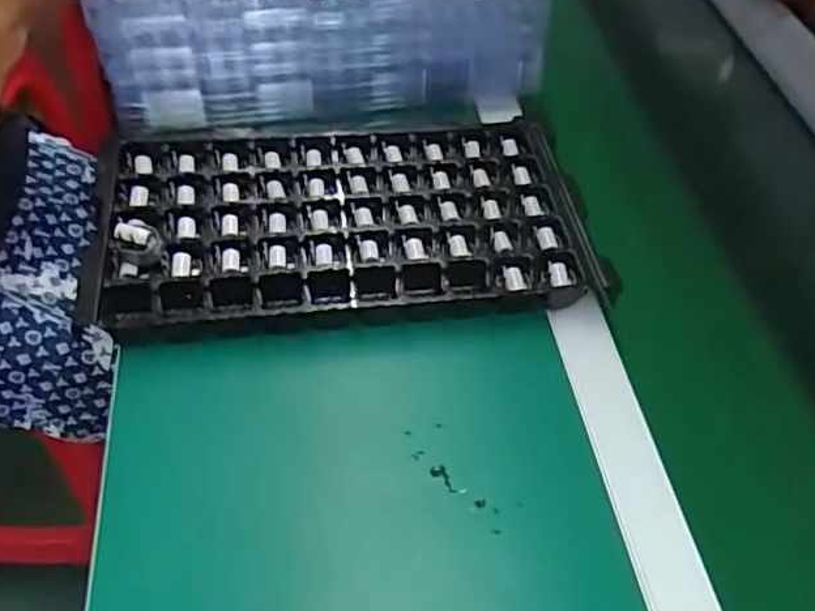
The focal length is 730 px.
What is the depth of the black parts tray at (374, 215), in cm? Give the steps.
Edge pixels: (79, 296), (598, 254)
Physical span ~ 39.3 cm
Apparent span = sqrt((598 - 79)**2 + (296 - 254)**2) = 521 px
Depth = focal length * physical span / apparent span = 730 * 39.3 / 521 = 55.1 cm
